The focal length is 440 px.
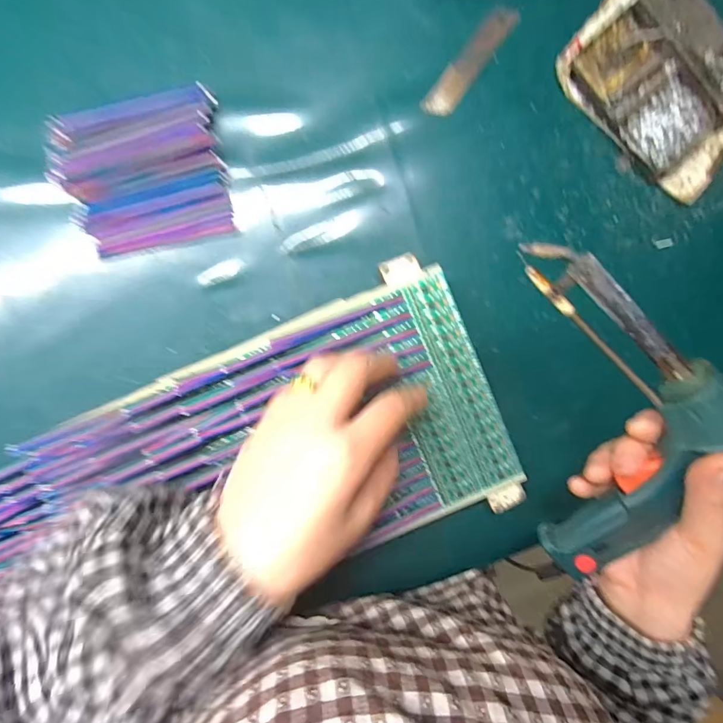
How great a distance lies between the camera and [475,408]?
1.019ft

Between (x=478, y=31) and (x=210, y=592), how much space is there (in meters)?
0.395

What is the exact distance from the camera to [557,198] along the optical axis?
333mm

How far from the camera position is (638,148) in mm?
318

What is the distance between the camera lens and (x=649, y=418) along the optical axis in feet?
0.793

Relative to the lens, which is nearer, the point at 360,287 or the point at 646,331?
the point at 646,331

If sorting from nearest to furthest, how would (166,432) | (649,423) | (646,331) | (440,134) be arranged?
(646,331) → (649,423) → (166,432) → (440,134)

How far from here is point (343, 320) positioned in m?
0.308

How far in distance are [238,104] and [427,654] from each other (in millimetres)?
369

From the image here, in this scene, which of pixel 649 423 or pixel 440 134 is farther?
pixel 440 134

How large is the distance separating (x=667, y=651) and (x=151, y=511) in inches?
11.97

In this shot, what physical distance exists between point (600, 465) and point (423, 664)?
14.6 centimetres

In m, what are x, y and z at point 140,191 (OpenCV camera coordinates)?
(-0.149, -0.116, 0.319)

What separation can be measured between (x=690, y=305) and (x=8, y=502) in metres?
0.514

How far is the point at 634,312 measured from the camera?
214 mm

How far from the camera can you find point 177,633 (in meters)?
0.198

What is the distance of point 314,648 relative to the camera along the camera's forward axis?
0.231 meters

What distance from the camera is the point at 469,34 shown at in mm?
321

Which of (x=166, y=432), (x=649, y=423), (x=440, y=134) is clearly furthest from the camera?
(x=440, y=134)

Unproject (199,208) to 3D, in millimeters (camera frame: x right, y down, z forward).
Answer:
(-111, -107, 323)

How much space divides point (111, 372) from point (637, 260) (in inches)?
15.83

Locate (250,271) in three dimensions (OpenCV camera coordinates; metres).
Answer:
(-0.079, -0.065, 0.329)
